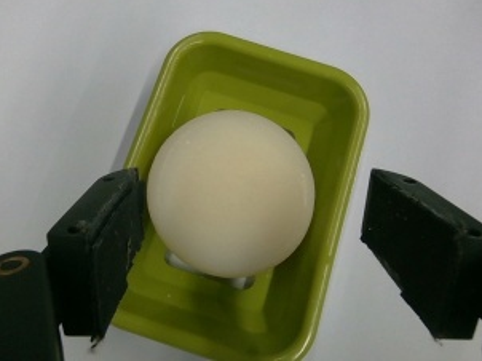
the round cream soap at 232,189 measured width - 63 mm
